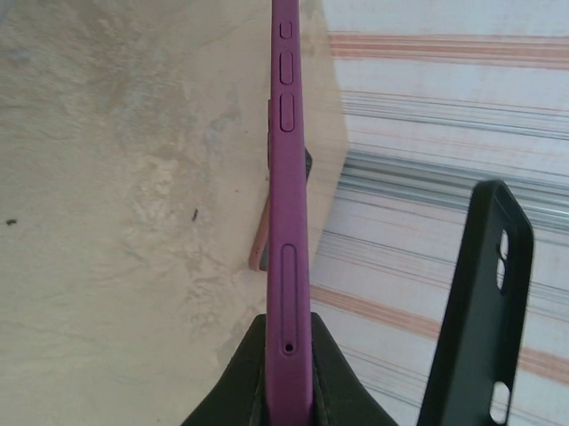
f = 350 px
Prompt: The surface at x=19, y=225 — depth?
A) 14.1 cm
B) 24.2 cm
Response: A)

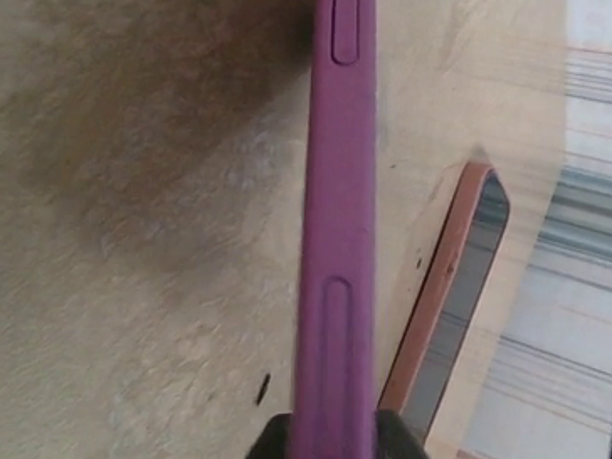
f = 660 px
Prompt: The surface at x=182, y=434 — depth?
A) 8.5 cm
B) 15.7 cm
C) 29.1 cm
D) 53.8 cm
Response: B)

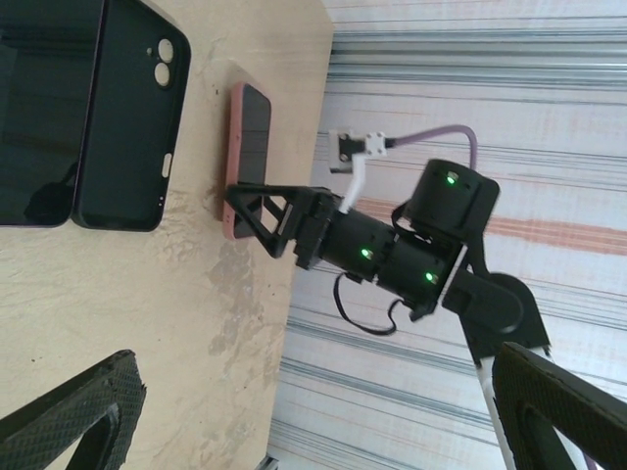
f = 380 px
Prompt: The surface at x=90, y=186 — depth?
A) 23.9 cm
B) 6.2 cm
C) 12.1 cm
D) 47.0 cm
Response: A)

